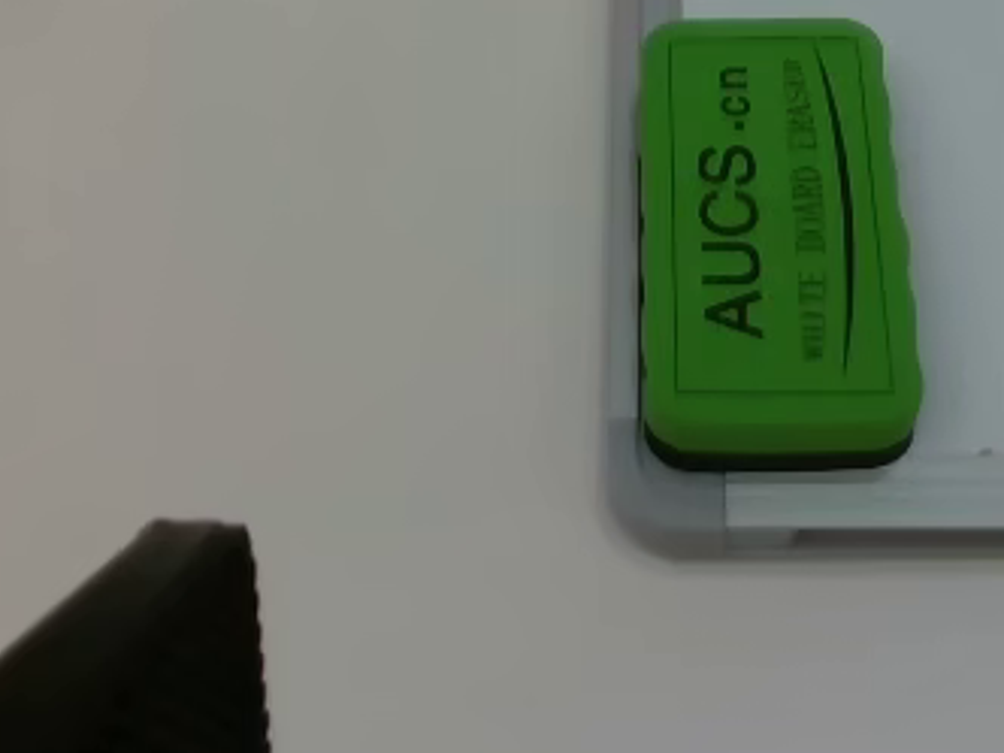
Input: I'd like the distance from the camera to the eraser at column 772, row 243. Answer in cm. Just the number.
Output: 37.7
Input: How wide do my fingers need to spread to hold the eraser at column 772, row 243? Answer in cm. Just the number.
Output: 5.5
